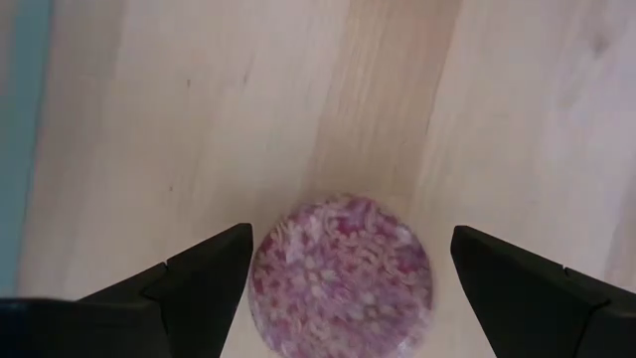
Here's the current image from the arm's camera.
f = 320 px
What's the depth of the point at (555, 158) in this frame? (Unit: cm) 14.3 centimetres
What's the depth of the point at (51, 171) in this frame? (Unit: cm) 14.2 centimetres
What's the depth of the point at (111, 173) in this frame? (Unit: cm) 14.2 centimetres
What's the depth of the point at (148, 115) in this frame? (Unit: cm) 14.2 centimetres
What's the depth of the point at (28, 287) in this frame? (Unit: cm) 14.3 centimetres
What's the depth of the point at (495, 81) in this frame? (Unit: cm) 14.2 centimetres
